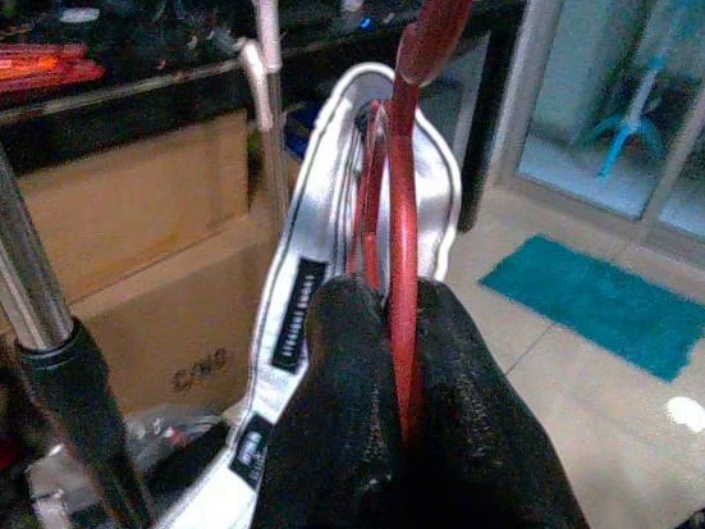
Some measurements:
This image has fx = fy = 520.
<question>Estimate the distance between the camera and point (177, 368).
1: 61 cm 2: 120 cm 3: 86 cm</question>
<answer>3</answer>
<question>Which has the larger distance to the camera, point (701, 418) or point (563, 327)?
1: point (563, 327) 2: point (701, 418)</question>
<answer>1</answer>
<question>Identify whichever of point (94, 306) and point (630, 416) lies farther from the camera.
1: point (94, 306) 2: point (630, 416)</question>
<answer>2</answer>
<question>What's the depth of point (246, 89) in this frame?
1: 73 cm 2: 138 cm</question>
<answer>1</answer>
<question>Work out how far point (117, 80) is from the camera's viewpoint.
1: 215 cm 2: 115 cm 3: 62 cm</question>
<answer>3</answer>
